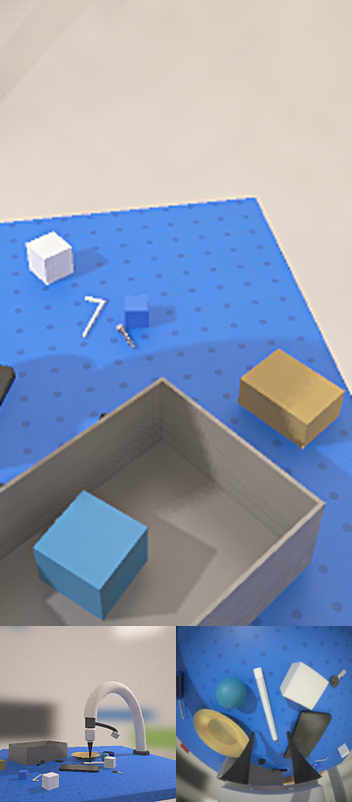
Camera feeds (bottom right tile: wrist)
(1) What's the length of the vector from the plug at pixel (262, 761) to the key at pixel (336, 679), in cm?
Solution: 25.3 cm
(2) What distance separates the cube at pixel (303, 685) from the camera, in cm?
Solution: 6.8 cm
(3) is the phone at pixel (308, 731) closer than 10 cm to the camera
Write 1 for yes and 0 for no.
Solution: 0
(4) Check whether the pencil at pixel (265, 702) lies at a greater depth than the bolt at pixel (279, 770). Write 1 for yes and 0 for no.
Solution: 0
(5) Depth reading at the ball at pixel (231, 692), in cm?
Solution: 8.0 cm
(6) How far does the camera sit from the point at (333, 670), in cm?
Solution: 8.1 cm
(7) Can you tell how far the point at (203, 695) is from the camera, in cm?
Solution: 12.4 cm
